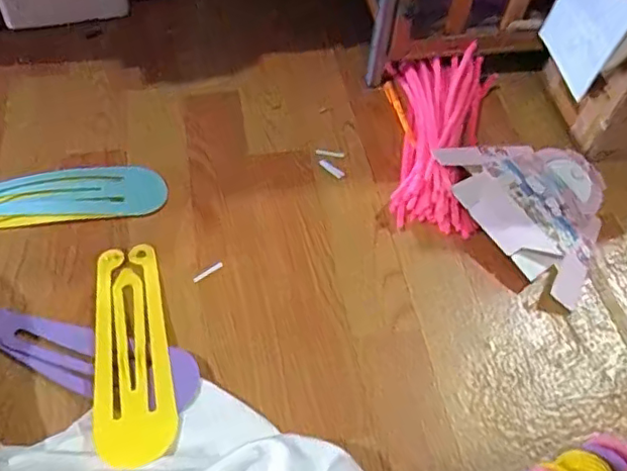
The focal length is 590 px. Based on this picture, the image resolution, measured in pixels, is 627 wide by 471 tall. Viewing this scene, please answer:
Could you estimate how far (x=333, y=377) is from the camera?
0.648m

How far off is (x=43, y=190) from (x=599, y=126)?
0.724m

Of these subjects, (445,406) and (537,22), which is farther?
(537,22)

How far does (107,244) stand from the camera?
2.373ft

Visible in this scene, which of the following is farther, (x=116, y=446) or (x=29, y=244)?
(x=29, y=244)

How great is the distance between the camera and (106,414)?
57.7 cm

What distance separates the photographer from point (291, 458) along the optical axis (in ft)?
1.559

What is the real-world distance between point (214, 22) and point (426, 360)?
2.319 feet

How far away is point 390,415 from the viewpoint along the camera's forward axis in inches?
24.83

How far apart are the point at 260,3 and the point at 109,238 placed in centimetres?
54.0

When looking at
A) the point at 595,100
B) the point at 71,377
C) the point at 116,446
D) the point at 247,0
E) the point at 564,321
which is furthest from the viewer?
the point at 247,0

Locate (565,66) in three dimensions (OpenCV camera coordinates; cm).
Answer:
(34.6, -23.2, 80.4)

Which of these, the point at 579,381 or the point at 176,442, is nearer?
the point at 176,442

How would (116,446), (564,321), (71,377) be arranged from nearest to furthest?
(116,446)
(71,377)
(564,321)

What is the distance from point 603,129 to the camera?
2.558 feet

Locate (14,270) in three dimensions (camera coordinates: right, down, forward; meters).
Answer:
(-0.361, 0.042, 0.709)

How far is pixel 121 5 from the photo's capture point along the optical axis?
3.125 feet

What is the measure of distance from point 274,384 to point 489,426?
9.10 inches

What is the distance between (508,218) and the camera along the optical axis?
743mm

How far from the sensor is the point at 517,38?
85.9 centimetres

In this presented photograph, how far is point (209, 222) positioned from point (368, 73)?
1.124 feet

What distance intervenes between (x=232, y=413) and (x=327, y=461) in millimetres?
145

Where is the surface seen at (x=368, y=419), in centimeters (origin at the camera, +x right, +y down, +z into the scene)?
(5.8, 19.7, 62.9)
